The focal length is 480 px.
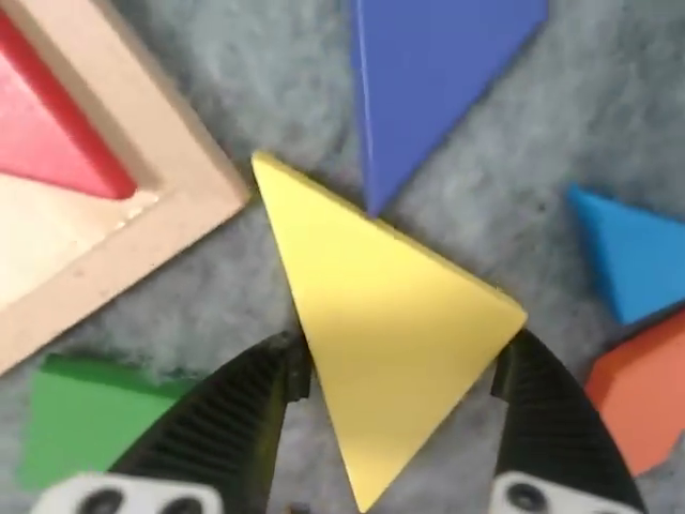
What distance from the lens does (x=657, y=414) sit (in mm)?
122

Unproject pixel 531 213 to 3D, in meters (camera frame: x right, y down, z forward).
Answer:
(0.040, -0.010, 0.110)

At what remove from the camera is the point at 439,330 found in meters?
0.11

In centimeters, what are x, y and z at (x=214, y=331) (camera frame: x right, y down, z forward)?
(-3.3, 1.7, 11.4)

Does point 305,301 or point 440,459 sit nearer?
point 305,301

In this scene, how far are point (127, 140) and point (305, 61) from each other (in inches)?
1.43

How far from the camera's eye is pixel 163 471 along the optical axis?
0.08m

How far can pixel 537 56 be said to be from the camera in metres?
0.10

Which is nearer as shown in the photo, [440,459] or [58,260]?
[58,260]

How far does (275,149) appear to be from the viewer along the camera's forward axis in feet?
0.33

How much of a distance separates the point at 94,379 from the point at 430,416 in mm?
78

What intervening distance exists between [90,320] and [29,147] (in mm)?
42

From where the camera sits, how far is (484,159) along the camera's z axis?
10.4 cm

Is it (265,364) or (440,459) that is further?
(440,459)

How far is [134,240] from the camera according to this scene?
9.5 centimetres

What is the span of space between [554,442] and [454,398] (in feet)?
0.11

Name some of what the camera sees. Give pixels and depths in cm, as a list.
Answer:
- yellow triangle (391, 311): 10.6 cm

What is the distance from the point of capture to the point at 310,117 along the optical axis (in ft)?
0.32
